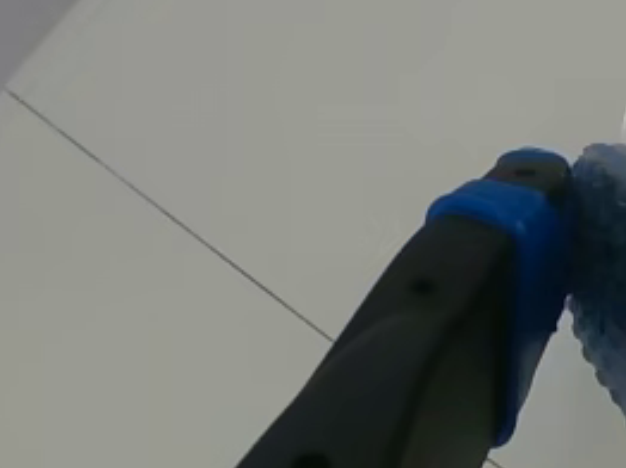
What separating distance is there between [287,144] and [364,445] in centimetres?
31.5

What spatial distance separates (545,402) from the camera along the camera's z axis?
0.29 meters

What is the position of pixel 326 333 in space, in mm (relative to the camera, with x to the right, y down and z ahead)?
(6, 34, 338)

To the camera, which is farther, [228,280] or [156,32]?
[156,32]

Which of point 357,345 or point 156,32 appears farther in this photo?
point 156,32

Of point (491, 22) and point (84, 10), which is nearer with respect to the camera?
point (491, 22)

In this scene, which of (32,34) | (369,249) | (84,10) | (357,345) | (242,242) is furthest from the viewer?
(32,34)

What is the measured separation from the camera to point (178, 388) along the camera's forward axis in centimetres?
35.8

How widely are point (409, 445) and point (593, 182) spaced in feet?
0.17

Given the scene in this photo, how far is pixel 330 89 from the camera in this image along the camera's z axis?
385 mm

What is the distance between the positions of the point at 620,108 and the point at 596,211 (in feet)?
0.72

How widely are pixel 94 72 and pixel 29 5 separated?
18.8 cm

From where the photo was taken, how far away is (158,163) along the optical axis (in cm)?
41.3

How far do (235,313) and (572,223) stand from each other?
9.91 inches

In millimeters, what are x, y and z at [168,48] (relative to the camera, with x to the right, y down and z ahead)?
(-65, -85, 442)

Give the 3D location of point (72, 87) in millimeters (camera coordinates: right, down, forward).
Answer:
(-110, -69, 461)

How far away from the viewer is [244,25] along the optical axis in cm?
42.6

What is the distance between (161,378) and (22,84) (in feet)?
0.63

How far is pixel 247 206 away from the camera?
379mm

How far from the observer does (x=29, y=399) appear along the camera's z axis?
15.36 inches

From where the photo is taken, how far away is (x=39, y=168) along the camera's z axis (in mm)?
446

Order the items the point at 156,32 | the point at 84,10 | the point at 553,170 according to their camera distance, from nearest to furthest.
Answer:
1. the point at 553,170
2. the point at 156,32
3. the point at 84,10

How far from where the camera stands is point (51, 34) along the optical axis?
19.25 inches
